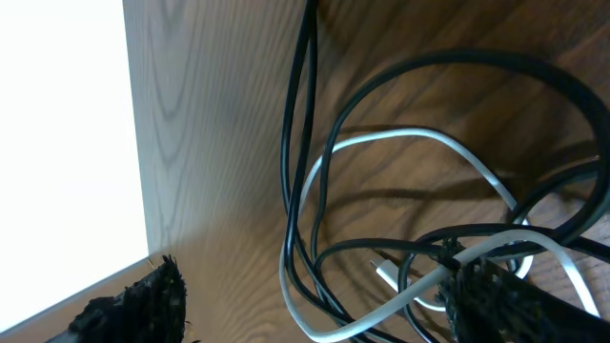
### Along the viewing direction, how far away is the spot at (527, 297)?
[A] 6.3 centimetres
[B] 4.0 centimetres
[A]

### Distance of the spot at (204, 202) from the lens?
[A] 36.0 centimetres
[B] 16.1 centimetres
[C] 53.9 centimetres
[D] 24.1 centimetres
[A]

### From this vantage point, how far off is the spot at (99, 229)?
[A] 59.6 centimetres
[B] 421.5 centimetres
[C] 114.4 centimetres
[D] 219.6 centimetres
[A]

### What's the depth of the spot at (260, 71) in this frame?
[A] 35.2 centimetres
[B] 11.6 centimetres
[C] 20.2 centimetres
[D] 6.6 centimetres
[C]

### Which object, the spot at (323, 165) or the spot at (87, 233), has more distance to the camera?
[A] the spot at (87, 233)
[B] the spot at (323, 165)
[A]

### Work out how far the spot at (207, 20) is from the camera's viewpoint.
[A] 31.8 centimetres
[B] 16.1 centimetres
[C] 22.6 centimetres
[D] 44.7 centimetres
[C]

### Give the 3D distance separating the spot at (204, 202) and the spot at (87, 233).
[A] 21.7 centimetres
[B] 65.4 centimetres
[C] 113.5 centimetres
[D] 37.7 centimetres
[D]

